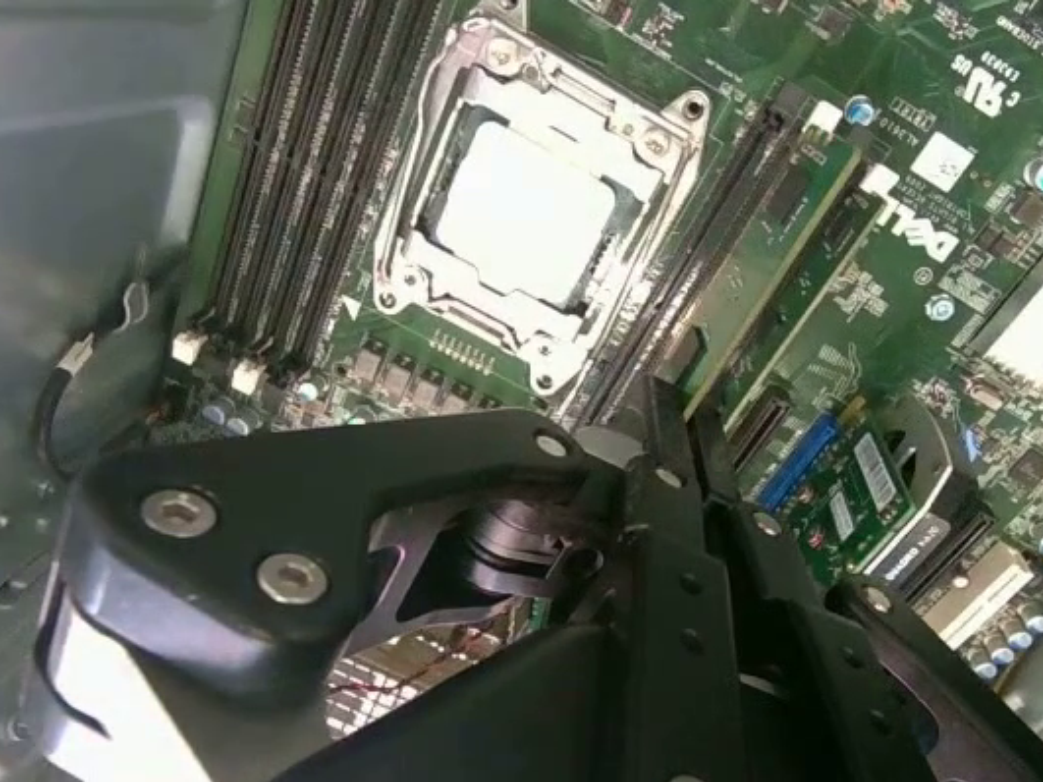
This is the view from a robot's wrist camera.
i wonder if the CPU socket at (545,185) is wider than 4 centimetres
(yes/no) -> Yes.
